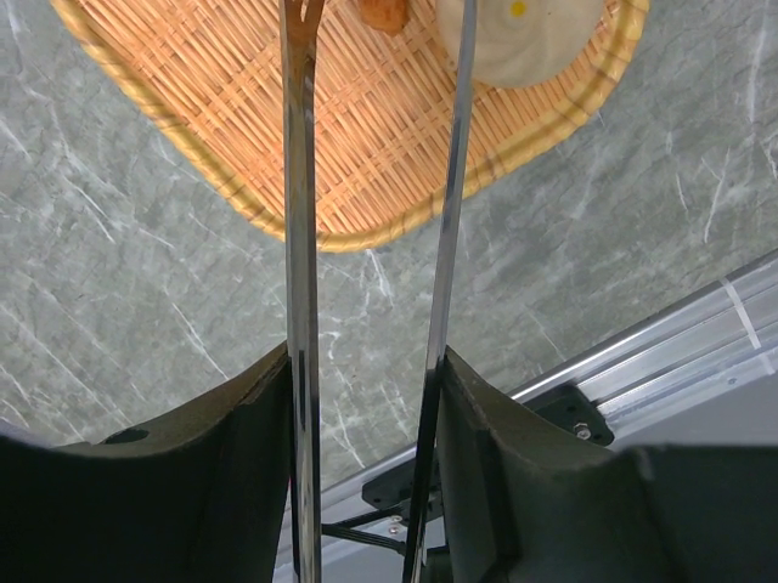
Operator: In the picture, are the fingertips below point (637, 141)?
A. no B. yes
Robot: B. yes
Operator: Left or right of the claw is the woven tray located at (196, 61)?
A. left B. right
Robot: A. left
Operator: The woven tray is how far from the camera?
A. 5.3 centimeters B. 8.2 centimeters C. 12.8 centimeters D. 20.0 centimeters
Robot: D. 20.0 centimeters
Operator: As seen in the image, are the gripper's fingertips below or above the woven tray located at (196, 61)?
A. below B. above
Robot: A. below
